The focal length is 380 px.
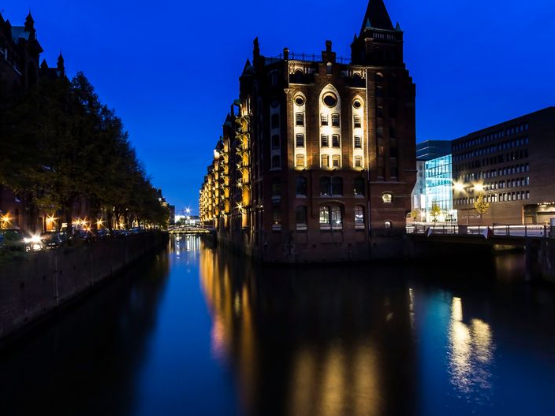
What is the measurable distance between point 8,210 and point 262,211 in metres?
35.3

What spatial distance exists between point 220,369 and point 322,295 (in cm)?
1724

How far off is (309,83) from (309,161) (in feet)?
36.7

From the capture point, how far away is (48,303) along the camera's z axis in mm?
24168

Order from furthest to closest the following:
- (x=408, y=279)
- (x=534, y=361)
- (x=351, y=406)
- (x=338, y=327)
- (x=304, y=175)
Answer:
(x=304, y=175), (x=408, y=279), (x=338, y=327), (x=534, y=361), (x=351, y=406)

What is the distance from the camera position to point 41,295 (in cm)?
2298

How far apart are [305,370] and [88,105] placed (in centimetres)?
3221

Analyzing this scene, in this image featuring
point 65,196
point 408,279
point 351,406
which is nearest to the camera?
point 351,406

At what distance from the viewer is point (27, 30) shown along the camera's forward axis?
6259 centimetres

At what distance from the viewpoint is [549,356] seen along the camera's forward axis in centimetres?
1751

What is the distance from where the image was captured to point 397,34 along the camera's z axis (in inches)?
2352

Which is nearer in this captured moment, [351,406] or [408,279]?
[351,406]

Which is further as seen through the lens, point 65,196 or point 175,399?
point 65,196

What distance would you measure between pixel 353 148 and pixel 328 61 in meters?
12.9

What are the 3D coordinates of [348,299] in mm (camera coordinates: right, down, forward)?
(5784, 7407, 30666)

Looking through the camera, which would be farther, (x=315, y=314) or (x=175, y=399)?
(x=315, y=314)

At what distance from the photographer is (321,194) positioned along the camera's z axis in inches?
2085

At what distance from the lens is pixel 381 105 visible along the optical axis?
2235 inches

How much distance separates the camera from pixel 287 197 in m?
51.5

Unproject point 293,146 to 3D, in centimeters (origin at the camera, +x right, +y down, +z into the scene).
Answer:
(219, -849, 5235)

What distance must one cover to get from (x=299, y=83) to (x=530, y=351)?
1720 inches

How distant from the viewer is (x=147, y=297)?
107 feet

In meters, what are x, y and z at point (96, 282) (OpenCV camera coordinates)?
(-17.62, 7.25, 36.09)
